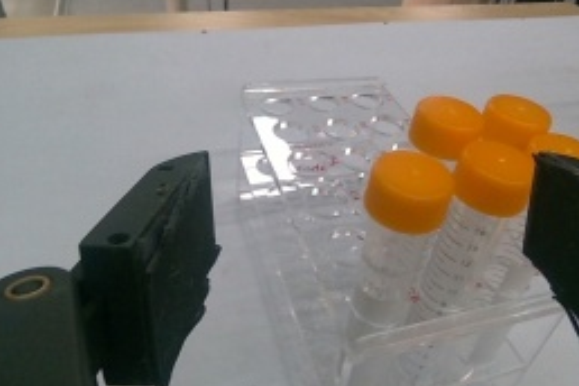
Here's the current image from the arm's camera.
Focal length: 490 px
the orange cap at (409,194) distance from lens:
4 inches
